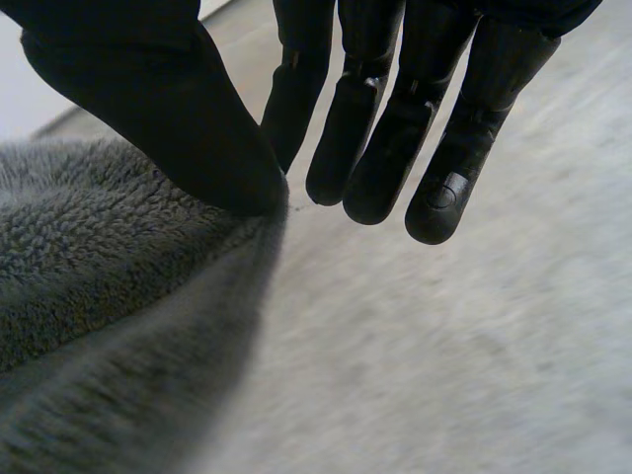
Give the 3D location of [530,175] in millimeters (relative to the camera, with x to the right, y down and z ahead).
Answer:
(361, -97, 638)

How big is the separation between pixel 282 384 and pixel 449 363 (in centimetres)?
24.1

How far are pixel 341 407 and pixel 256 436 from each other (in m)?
0.127

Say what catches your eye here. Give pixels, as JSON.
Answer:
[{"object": "towel", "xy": [90, 267]}]

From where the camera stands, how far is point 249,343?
0.596m

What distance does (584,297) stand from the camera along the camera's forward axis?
55.5 cm

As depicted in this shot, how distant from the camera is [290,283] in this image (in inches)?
24.51

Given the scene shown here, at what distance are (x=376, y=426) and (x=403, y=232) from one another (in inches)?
11.46

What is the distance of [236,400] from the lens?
1.860 feet

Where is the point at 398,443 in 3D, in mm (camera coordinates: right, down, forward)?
(115, 282, 519)

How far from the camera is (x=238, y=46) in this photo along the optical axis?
2.750 ft

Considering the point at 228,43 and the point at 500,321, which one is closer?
the point at 500,321

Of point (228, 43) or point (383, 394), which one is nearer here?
point (383, 394)

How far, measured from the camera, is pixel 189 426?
562 mm

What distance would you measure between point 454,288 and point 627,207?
0.300 meters

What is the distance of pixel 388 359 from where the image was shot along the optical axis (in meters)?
0.561

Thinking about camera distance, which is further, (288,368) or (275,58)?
(275,58)

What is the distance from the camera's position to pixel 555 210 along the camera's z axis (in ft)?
2.001
